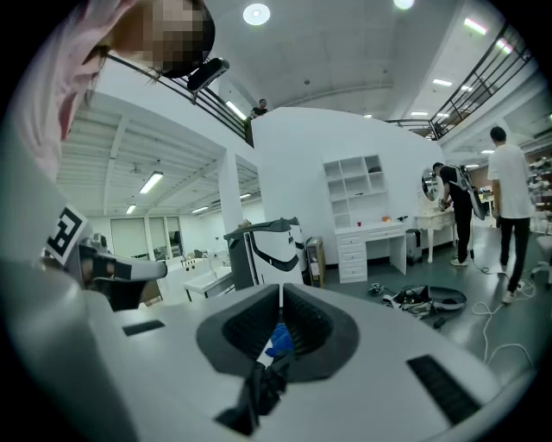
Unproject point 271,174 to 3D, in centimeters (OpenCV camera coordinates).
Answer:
(-16.6, -92.0, 257.8)

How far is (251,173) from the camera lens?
3.569 metres

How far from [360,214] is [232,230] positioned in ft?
6.739

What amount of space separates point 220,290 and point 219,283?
0.086 meters

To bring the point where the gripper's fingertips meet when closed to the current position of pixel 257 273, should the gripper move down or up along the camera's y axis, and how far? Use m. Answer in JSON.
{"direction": "down", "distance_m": 0.456}

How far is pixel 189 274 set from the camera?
306.7 centimetres

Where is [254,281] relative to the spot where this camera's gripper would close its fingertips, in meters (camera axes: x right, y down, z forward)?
(-0.234, 0.556, 1.089)

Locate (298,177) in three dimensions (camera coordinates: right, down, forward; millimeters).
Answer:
(364, -794, 2358)

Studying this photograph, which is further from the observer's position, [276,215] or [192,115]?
[276,215]

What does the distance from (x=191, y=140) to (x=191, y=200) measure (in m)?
3.949

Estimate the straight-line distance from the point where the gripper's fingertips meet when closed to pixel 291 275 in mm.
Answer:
1218

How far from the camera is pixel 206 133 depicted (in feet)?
4.985

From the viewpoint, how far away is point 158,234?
469.6cm

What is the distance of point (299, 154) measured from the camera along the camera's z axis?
7.643 feet

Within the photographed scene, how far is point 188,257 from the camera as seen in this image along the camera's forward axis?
397.1 cm

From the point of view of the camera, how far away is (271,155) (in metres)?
2.559

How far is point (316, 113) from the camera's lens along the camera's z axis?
7.092 ft

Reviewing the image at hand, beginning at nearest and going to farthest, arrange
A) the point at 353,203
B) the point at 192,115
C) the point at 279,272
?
the point at 279,272 < the point at 192,115 < the point at 353,203

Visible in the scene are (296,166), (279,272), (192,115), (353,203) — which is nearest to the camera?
(279,272)

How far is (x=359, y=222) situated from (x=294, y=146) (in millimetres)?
1850

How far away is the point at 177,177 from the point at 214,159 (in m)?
1.213

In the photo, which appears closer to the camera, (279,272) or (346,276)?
(279,272)

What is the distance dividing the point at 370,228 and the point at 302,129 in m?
2.187

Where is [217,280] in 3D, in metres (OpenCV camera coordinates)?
(-0.742, 0.737, 1.399)

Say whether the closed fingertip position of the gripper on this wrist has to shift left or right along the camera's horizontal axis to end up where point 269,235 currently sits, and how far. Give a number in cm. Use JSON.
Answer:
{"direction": "left", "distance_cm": 8.4}

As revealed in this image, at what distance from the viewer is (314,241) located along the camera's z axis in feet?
6.263
